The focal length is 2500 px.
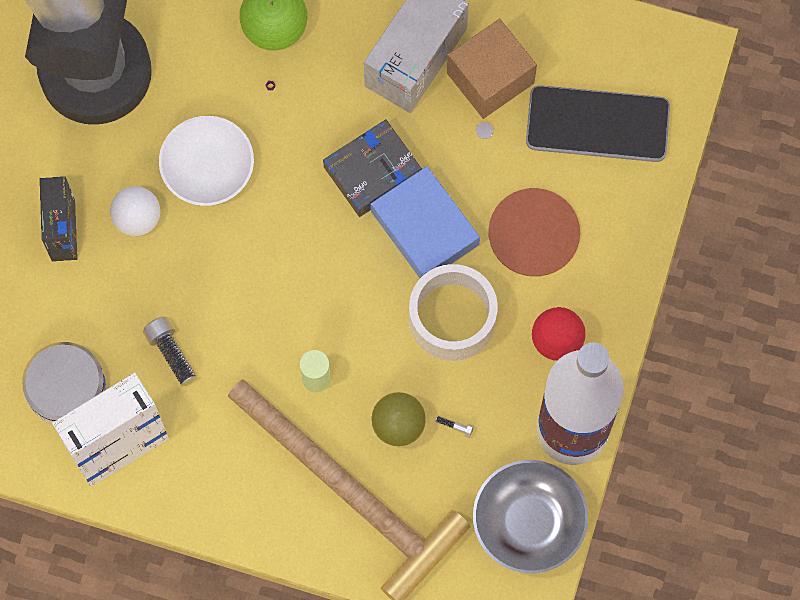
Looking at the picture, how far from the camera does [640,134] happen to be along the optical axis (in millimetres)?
2722

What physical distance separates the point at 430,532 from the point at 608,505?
956 mm

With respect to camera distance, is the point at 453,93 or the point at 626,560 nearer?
the point at 453,93

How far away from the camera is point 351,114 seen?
273.8 centimetres

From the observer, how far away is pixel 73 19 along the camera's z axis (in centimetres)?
252.3

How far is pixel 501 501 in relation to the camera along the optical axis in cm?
261.4

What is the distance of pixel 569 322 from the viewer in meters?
2.616

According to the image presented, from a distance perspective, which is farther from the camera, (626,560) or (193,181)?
(626,560)

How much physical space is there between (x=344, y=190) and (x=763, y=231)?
3.670ft

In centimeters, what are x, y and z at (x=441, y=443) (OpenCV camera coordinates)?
(4.4, 15.1, 263.7)

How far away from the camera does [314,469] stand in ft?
8.557

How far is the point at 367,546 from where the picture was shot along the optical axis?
2.606 m

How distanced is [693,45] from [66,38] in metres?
0.697

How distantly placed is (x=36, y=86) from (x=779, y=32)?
138.2 centimetres

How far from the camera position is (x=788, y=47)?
3.718m

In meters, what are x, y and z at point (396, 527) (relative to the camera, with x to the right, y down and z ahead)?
(-0.004, 0.235, 2.586)
